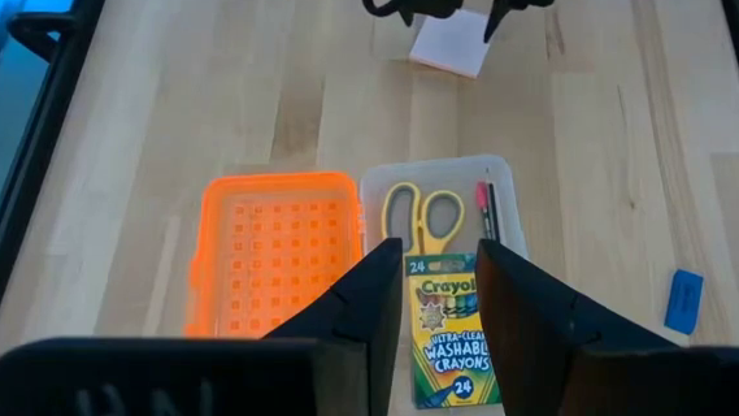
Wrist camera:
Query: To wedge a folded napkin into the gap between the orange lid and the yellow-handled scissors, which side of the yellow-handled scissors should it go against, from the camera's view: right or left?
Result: left
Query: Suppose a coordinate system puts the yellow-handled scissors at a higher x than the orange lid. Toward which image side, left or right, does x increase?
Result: right
